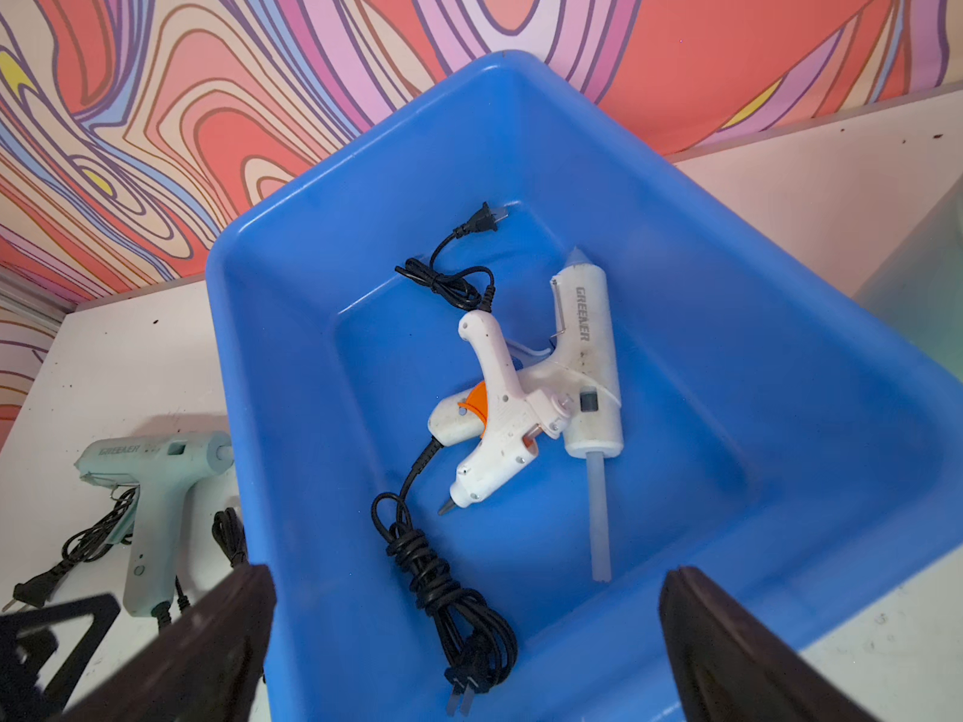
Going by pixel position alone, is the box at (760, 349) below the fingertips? No.
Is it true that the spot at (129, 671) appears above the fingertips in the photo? No.
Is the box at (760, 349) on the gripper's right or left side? Right.
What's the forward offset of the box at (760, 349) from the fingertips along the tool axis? 5.5 inches.
